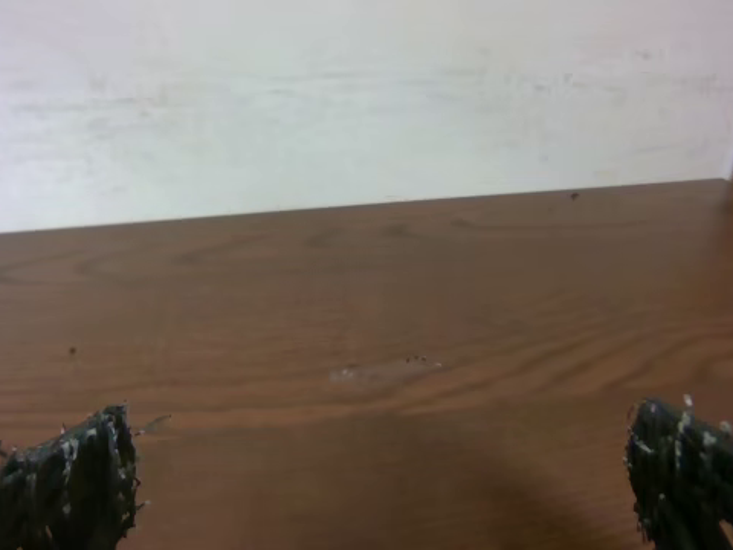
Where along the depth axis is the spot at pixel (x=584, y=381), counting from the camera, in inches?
12.6 inches, roughly.
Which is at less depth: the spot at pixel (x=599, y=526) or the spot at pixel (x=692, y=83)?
The spot at pixel (x=599, y=526), by the look of it.
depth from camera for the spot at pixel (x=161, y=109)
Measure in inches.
About 21.1 inches from the camera.
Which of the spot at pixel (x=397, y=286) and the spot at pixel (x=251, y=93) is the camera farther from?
The spot at pixel (x=251, y=93) is further away.
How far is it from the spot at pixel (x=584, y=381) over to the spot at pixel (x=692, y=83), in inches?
Approximately 17.9 inches.
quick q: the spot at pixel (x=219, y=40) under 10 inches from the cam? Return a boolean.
false
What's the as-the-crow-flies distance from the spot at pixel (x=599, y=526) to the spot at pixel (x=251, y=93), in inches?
Best guess: 19.6 inches.
